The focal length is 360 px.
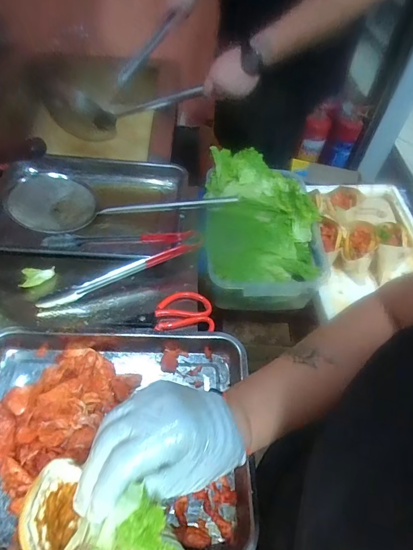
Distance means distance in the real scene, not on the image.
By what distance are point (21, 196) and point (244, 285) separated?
482 millimetres

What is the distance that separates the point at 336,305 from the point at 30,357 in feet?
2.083

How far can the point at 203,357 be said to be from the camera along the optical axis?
0.576m

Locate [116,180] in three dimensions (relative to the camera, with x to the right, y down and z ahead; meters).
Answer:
(-0.206, -0.217, 0.823)

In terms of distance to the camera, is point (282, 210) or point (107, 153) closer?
point (282, 210)

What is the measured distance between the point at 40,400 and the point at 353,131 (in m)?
1.914

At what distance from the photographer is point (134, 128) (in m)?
1.118

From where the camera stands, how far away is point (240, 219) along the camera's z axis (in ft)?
2.613

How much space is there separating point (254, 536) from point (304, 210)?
602mm

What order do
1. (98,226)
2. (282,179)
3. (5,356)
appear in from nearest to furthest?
(5,356)
(98,226)
(282,179)

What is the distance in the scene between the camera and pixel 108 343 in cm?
56.8

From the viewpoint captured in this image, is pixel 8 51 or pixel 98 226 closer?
pixel 98 226

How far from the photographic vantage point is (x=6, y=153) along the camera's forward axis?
1287mm

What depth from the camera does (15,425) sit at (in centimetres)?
48.7

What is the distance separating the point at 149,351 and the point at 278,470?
0.257 meters

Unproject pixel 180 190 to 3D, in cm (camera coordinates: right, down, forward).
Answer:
(-6.0, -19.6, 83.2)

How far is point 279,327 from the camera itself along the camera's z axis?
0.979m

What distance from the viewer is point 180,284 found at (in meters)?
0.732

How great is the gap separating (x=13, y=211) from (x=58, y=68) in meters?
0.652

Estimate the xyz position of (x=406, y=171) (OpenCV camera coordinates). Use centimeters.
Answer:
(108.7, -56.4, 194.4)

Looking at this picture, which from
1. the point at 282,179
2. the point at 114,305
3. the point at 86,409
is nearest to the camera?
the point at 86,409

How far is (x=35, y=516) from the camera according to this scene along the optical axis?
27.2 cm

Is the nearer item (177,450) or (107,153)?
(177,450)
